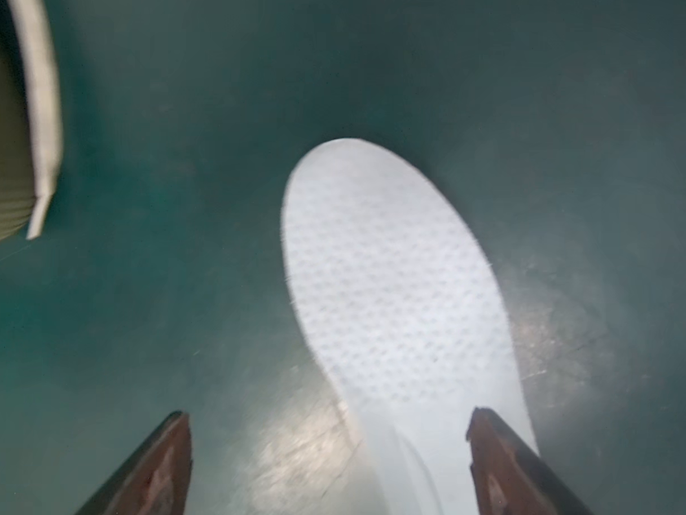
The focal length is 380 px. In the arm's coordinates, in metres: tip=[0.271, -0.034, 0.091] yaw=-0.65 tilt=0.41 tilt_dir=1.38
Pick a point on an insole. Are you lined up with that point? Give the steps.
Insole: pixel (389, 276)
Going straight down, the gripper lands at: (351, 323)
Error right in the image ≈ 0.016 m
Error up in the image ≈ 0.021 m
Image right, in the arm's axes = (cos(yaw), sin(yaw)) = (cos(-0.65), sin(-0.65)) = (0.796, -0.605)
Image up, in the arm's axes = (-sin(yaw), cos(yaw)) = (0.605, 0.796)
Move = error right × image right + error up × image up = 0.016 × (0.796, -0.605) + 0.021 × (0.605, 0.796) = (0.025, 0.007) m
Target = tip + move = (0.271, -0.034) + (0.025, 0.007) = (0.296, -0.027) m
Distance to move = √(0.025² + 0.007²) = 0.026 m
Lined up (within 0.02 m)? 0.026 ≥ 0.02, so no
